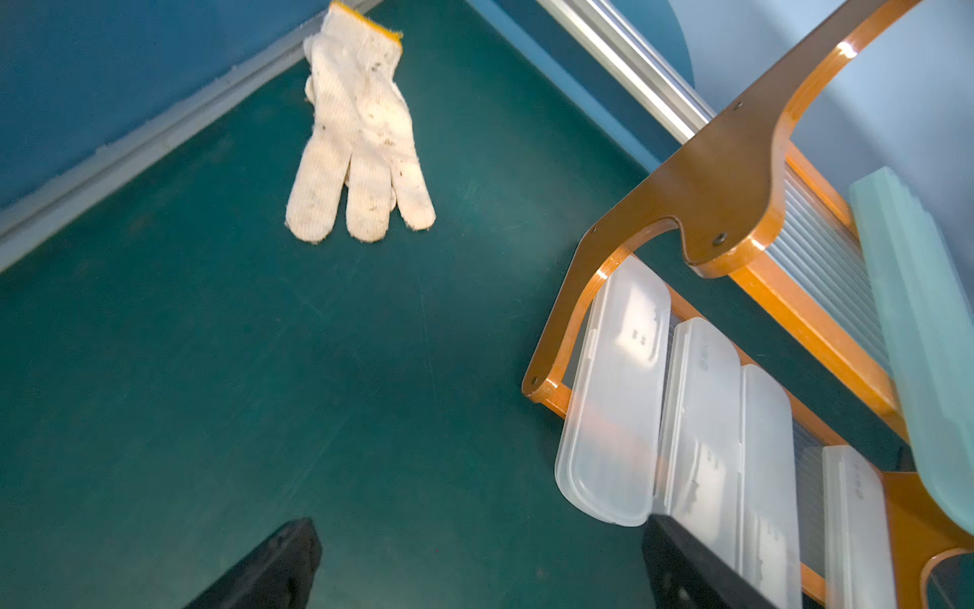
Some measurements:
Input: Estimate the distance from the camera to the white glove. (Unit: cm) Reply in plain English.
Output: 25.7 centimetres.
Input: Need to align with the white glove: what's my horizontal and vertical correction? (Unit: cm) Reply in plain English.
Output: Roughly 9.1 centimetres left and 8.8 centimetres up.
